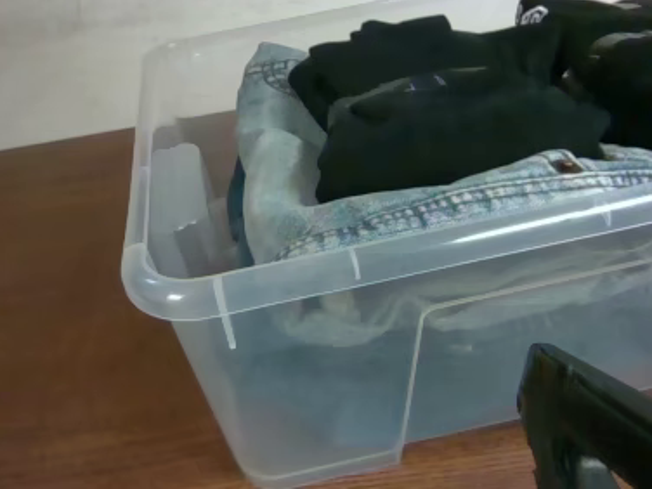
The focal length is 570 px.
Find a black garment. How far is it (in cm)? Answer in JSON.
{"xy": [448, 123], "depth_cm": 23.2}
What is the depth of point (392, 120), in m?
0.24
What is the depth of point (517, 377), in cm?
23.7
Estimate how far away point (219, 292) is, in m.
0.17
